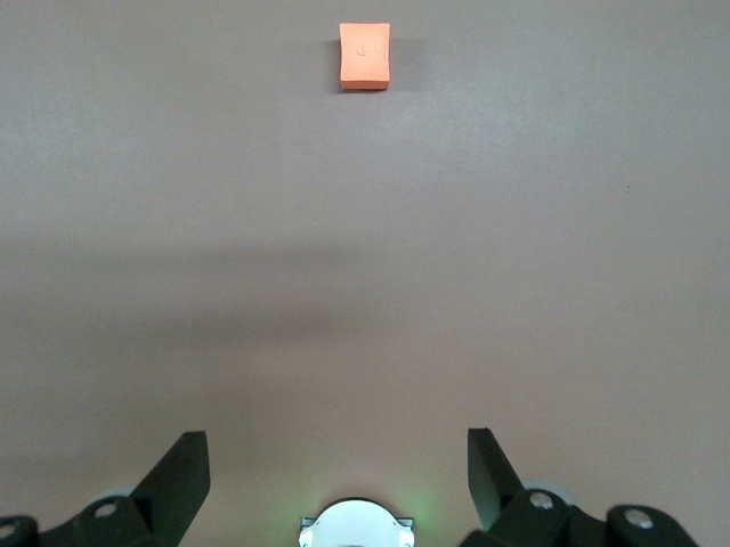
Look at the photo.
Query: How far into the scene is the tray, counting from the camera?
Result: Not in frame.
